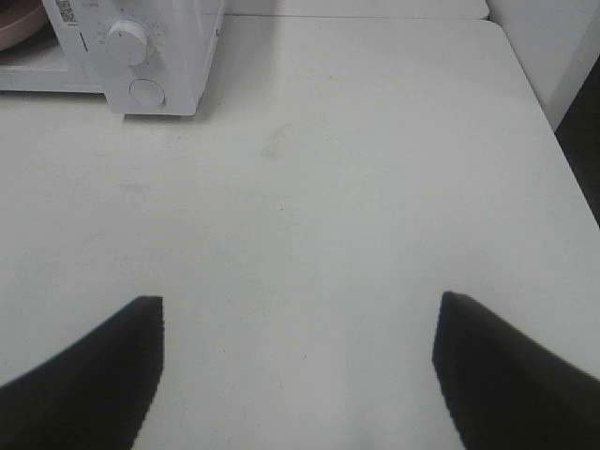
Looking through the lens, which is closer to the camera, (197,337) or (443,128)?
(197,337)

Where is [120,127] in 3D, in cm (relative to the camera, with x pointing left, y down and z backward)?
(20.0, -8.9, -52.3)

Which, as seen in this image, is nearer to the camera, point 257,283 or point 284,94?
point 257,283

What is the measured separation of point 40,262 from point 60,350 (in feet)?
0.29

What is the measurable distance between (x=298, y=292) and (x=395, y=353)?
3.59 inches

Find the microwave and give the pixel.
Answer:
[142, 56]

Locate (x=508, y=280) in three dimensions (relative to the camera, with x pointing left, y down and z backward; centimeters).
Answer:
(-17.9, 6.3, -40.5)

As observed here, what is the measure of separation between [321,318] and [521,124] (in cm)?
33.9

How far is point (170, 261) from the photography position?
41.3cm

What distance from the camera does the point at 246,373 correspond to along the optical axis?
1.155 ft

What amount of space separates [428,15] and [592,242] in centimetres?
41.0

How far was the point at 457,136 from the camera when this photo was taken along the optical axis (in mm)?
523

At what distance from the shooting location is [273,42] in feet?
2.07

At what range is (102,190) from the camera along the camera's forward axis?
464mm

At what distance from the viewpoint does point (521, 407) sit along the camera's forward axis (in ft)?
0.27

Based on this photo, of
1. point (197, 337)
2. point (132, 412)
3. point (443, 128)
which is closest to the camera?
point (132, 412)

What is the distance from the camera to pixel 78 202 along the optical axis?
17.89 inches

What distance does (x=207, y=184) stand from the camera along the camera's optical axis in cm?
47.0
